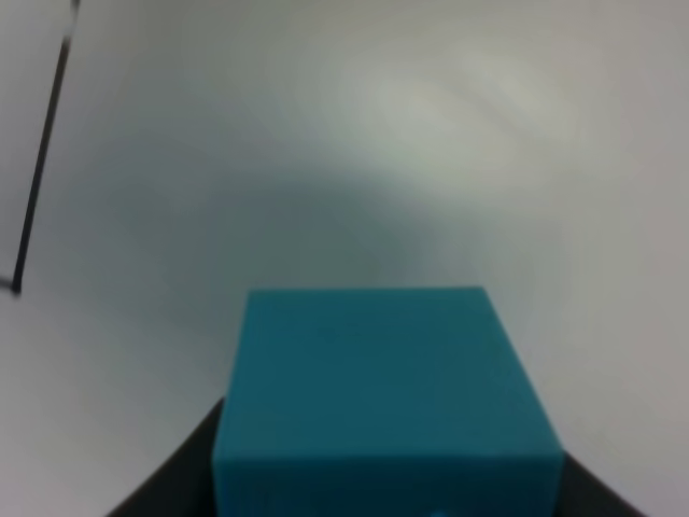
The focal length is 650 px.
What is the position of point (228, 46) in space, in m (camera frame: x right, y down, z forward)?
(-0.031, -0.054, 0.165)

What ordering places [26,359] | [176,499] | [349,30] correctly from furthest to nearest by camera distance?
[26,359], [349,30], [176,499]

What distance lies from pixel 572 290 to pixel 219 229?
0.102m

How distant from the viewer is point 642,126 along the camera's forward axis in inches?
6.97

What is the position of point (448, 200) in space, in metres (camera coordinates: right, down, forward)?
(0.027, -0.017, 0.180)

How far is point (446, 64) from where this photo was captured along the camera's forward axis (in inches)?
6.70

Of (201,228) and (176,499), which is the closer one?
(176,499)

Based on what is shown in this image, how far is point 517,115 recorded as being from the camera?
175 mm

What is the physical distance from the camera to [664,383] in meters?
0.201

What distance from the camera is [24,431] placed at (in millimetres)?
193

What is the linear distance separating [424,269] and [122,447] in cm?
10.4

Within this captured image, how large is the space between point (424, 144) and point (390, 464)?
11.3cm

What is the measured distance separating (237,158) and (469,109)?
2.48 inches

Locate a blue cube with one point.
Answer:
[382, 400]

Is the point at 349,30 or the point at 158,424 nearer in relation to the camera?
the point at 349,30

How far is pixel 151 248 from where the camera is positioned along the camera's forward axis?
179 millimetres

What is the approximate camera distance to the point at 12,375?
0.187m

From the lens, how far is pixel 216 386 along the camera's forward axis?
19.3cm
